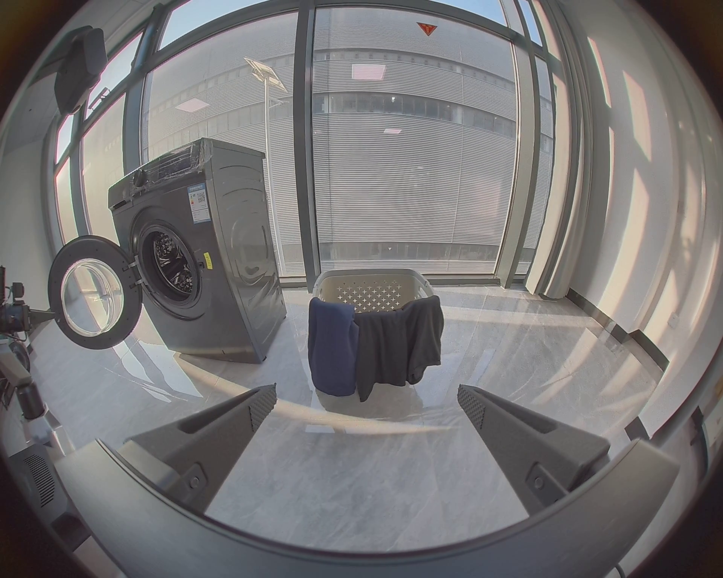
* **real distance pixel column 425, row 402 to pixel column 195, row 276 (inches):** 35.6
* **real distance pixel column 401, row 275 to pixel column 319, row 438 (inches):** 25.3
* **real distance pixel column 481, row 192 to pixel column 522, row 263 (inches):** 27.6
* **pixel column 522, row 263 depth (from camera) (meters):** 1.345
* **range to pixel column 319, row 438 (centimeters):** 50.7
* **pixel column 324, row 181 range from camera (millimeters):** 1120
